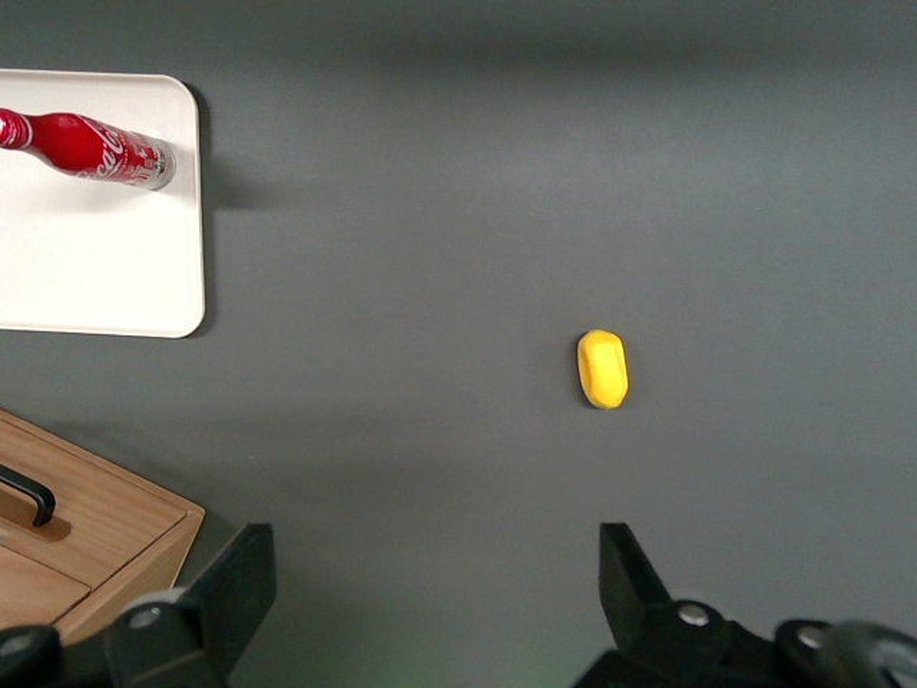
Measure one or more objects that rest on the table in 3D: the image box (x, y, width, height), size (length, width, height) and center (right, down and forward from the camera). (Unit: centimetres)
yellow object: [577, 330, 51, 78]; [7.8, 4.4, 4.5]; [14.6, 2.4, 57.2] cm

